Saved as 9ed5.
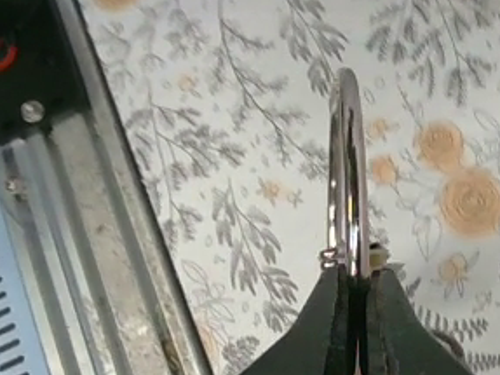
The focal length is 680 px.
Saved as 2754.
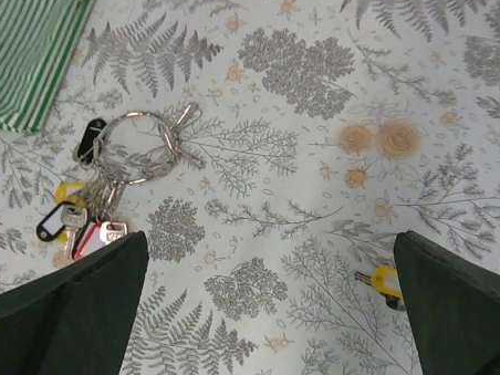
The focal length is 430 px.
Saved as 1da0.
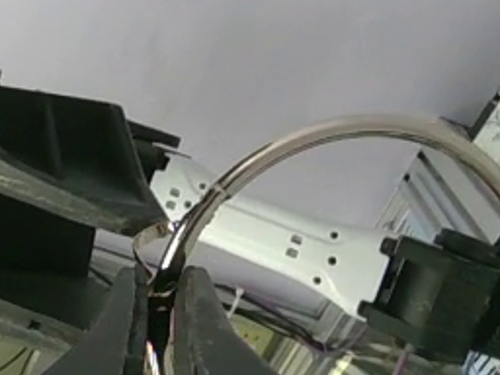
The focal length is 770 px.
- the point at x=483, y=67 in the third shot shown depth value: 81.9 centimeters.
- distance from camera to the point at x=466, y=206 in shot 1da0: 74.8 centimeters.
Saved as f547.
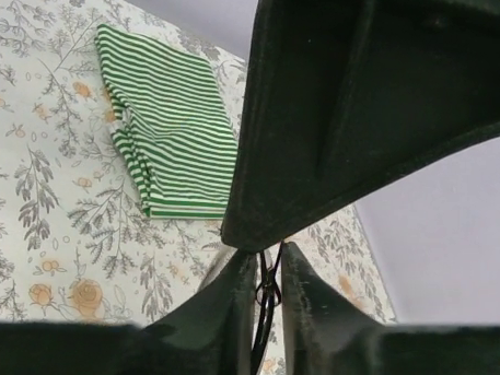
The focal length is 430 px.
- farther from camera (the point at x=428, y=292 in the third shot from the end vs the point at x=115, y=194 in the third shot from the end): The point at x=115, y=194 in the third shot from the end.
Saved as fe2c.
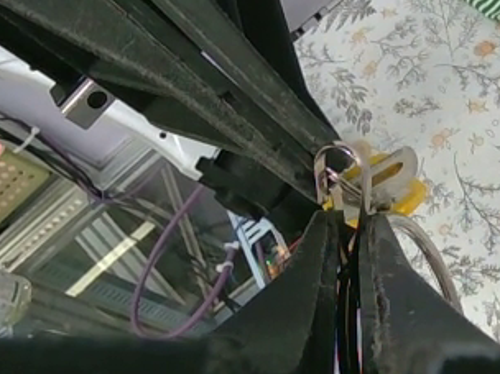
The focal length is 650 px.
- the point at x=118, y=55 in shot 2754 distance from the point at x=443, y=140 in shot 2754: 34.9 centimeters.
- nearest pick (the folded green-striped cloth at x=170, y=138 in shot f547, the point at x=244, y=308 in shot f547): The point at x=244, y=308 in shot f547.
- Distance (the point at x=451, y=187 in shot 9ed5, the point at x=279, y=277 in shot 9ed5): 11.6 centimeters.
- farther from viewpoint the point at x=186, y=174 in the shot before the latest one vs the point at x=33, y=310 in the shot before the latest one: The point at x=186, y=174 in the shot before the latest one.
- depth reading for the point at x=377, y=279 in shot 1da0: 53.5 centimeters.
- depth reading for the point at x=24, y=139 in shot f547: 42.6 centimeters.
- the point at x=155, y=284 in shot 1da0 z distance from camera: 12.9 centimeters.
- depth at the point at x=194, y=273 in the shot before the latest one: 47.8 centimeters.
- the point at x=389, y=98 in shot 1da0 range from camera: 82.3 centimeters.
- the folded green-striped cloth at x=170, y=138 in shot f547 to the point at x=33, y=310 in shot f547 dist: 25.6 centimeters.
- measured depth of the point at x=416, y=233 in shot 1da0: 81.2 centimeters.
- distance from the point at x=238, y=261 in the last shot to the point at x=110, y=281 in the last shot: 19.8 centimeters.
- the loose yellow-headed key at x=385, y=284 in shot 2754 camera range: 37.2 centimeters.
